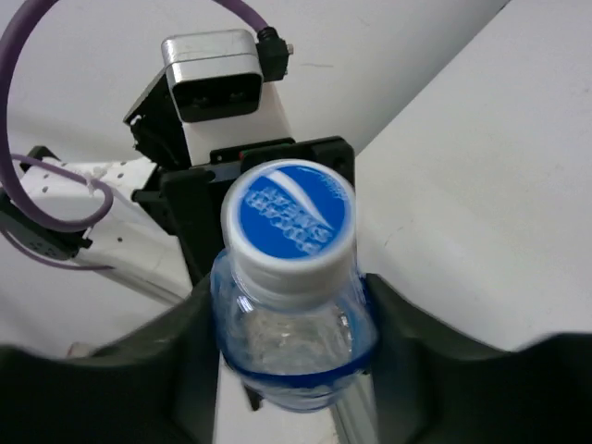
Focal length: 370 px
Please report the distance between the lens and the surface at (295, 431). Give it in cm.

51.1

Determine whether the surface at (240, 283) is positioned at a distance of less than 20 centimeters from the camera.

Yes

Distance of the surface at (179, 313) from the lens? Give it in cm.

10.1

